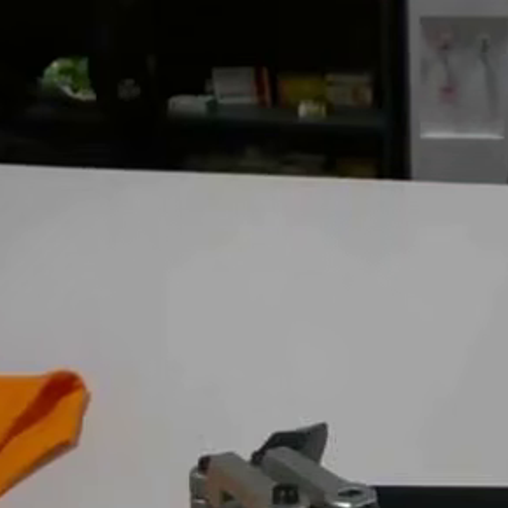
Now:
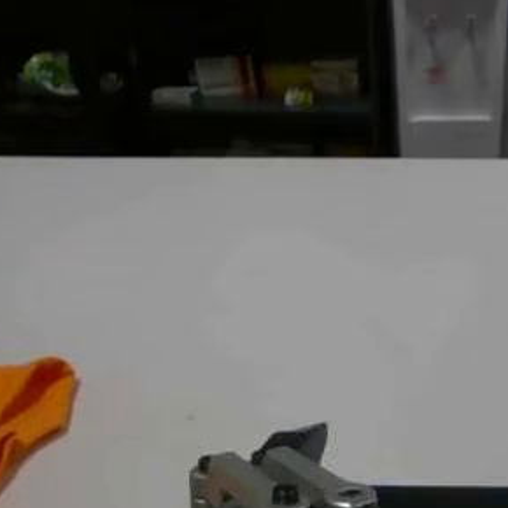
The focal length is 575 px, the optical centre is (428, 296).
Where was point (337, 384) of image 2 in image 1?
[341, 407]
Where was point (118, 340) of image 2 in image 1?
[128, 354]
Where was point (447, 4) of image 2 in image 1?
[462, 24]
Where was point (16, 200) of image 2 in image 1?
[34, 209]
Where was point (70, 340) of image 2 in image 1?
[82, 353]
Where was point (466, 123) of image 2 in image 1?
[477, 141]
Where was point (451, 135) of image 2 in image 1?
[461, 153]
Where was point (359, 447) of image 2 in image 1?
[361, 472]
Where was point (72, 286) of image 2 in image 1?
[86, 298]
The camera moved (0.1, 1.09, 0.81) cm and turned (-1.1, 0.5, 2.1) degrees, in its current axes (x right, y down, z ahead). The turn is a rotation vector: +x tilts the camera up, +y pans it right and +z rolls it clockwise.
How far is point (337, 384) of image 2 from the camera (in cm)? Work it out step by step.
Same point in image 1: (341, 407)
Lens distortion: small
With the camera's turn undone = (341, 407) rotated by (1.1, -0.5, -2.1) degrees = (340, 399)
Parallax in y = 399 - 384 = 15 px
Pixels from centre = 399 - 296 = 103 px
Depth = (focal length * move down - pixels from centre * move ahead) / parallax = (575 * 1.09 - 103 * 0.81) / 15 = (626.75 - 83.43) / 15 = 543.32 / 15 = 36.2 cm
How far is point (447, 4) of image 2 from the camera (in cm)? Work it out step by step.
Same point in image 1: (462, 24)
Lens distortion: small
With the camera's turn undone = (462, 24) rotated by (1.1, -0.5, -2.1) degrees = (447, 9)
Parallax in y = 9 - 4 = 5 px, too small to triangulate
Depth by eye ~ 146.3 cm
